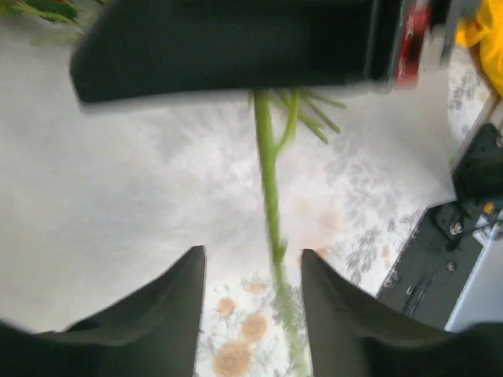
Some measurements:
**Question:** how far forward along the approach axis is the paper seen at (74, 196) relative to the finger tips
a. 69 mm
b. 577 mm
c. 139 mm
d. 284 mm
**Answer:** c. 139 mm

**Question:** My fingers vs the stem seen at (301, 366): how far apart, left to right?
a. right 49 mm
b. left 49 mm
**Answer:** a. right 49 mm

**Question:** Is the paper seen at (74, 196) leftward or rightward of the gripper?
a. right
b. left
**Answer:** b. left

